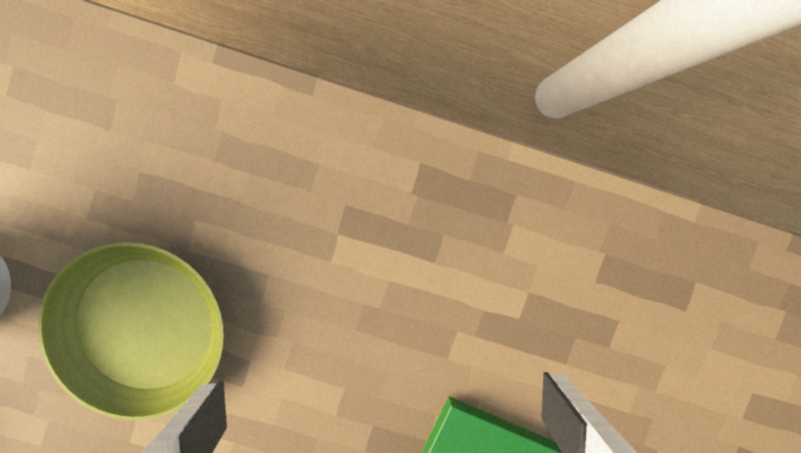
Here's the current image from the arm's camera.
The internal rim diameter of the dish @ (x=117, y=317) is 10.0 cm.
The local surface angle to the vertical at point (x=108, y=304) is 90°.
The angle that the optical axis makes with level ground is 84°.
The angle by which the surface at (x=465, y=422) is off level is 0°.
